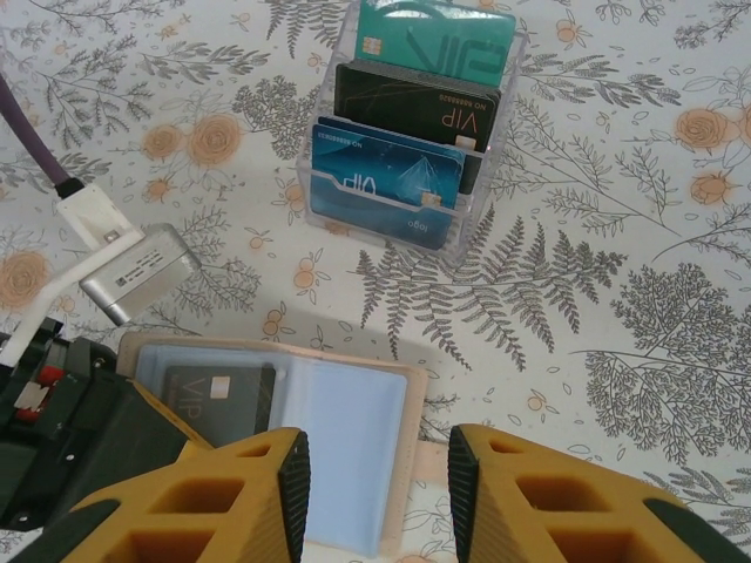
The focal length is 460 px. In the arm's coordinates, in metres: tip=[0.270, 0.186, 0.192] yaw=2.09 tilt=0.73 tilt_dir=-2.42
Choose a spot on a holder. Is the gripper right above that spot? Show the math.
Holder: at (428, 228)
Where the gripper would land: (437, 417)
Gap right in the picture ≈ 0.001 m
Gap up in the picture ≈ 0.105 m
Picture right, in the arm's axes = (cos(yaw), sin(yaw)) = (cos(2.09), sin(2.09)) = (-0.496, 0.868)
Picture up, in the arm's axes = (-sin(yaw), cos(yaw)) = (-0.868, -0.496)
Move = gap right × picture right + gap up × picture up = 0.001 × (-0.496, 0.868) + 0.105 × (-0.868, -0.496) = (-0.092, -0.051) m
New position = tip + move = (0.270, 0.186) + (-0.092, -0.051) = (0.178, 0.135) m
Length of the move = √((-0.092)² + (-0.051)²) = 0.105 m
Lined up (within 0.02 m)? 0.105 ≥ 0.02, so no
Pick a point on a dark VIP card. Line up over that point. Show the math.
Dark VIP card: at (426, 106)
Where the gripper would land: (437, 417)
Gap right in the picture ≈ 0.005 m (as if seen from straight overhead; perspective puts the point's pixel left of the landing spot)
Gap up in the picture ≈ 0.164 m
Picture right, in the arm's axes = (cos(yaw), sin(yaw)) = (cos(2.09), sin(2.09)) = (-0.496, 0.868)
Picture up, in the arm's axes = (-sin(yaw), cos(yaw)) = (-0.868, -0.496)
Move = gap right × picture right + gap up × picture up = 0.005 × (-0.496, 0.868) + 0.164 × (-0.868, -0.496) = (-0.145, -0.077) m
New position = tip + move = (0.270, 0.186) + (-0.145, -0.077) = (0.125, 0.109) m
Length of the move = √((-0.145)² + (-0.077)²) = 0.164 m
Lined up before the move (within 0.02 m)? 0.164 ≥ 0.02, so no
